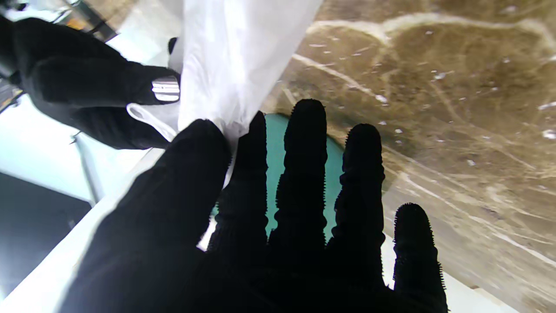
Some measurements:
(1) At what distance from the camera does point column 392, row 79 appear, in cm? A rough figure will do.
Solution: About 14 cm.
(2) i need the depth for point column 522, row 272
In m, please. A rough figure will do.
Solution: About 0.23 m.
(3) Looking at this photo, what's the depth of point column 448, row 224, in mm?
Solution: About 255 mm.
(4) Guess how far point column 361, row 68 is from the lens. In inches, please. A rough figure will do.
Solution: About 6 in.
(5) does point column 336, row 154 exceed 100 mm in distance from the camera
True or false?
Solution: True.
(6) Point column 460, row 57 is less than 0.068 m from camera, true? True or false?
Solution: False.
